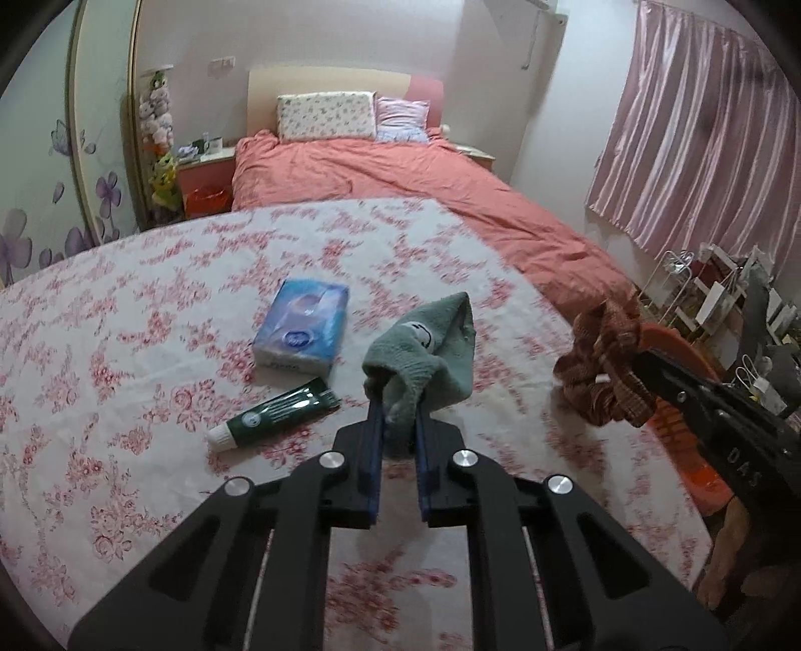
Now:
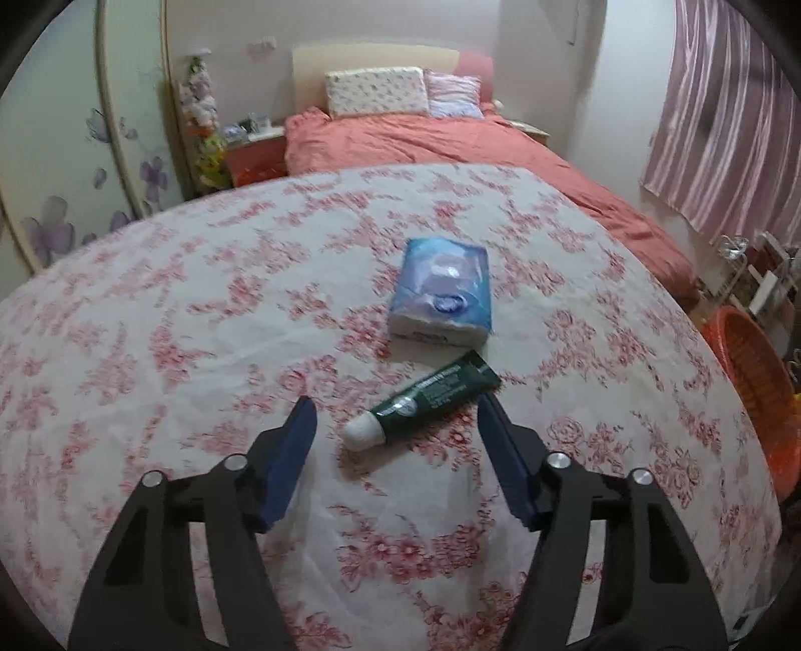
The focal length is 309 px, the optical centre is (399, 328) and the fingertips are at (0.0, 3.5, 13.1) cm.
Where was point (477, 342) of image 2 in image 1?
[322, 371]
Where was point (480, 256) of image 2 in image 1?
[342, 295]
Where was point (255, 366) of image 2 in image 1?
[160, 386]
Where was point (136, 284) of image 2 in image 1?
[80, 312]
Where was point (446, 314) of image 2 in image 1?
[294, 348]
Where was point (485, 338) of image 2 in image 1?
[329, 368]
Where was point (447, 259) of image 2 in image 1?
[308, 300]
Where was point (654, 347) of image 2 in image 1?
[525, 372]
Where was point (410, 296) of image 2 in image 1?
[268, 332]
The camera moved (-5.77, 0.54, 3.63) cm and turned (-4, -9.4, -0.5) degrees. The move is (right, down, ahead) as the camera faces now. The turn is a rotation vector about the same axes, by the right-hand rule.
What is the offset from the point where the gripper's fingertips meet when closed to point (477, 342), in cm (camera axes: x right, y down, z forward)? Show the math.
Same point in image 1: (322, 371)
Lens distortion: small
Corrected for the turn = (322, 371) rotated by (4, 9.4, 0.5) degrees = (374, 348)
Shift in x = 374 − 477 = -103 px
Pixels from centre = 374 − 399 = -25 px
Depth = (focal length × move right − pixels from centre × move ahead) / shift = (309 × (-5.77) − (-25) × 3.63) / (-103) = (-1782.93 − (-90.75)) / (-103) = -1692.18 / (-103) = 16.4 cm
Right of the camera = (x − centre x) × depth / focal length = (477 − 399) × 16.4 / 309 = 4.1 cm
Down from the camera = (y − centre y) × depth / focal length = (342 − 328) × 16.4 / 309 = 0.7 cm
From the fingertips = (right, down, depth) − fingertips = (4.1, 0.7, 16.4) − (0.0, 3.5, 13.1) = (4.1, -2.8, 3.3) cm
Is that point where the fingertips would close? no
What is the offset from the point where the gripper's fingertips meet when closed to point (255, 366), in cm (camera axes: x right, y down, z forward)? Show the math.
Same point in image 1: (160, 386)
Lens distortion: too large to triangulate
Depth by eye ≈ 14.9 cm
Right of the camera ≈ -7.6 cm
Down from the camera ≈ 2.0 cm
From the fingertips = (right, down, depth) − fingertips = (-7.6, 2.0, 14.9) − (0.0, 3.5, 13.1) = (-7.6, -1.5, 1.8) cm
Is that point where the fingertips would close? no
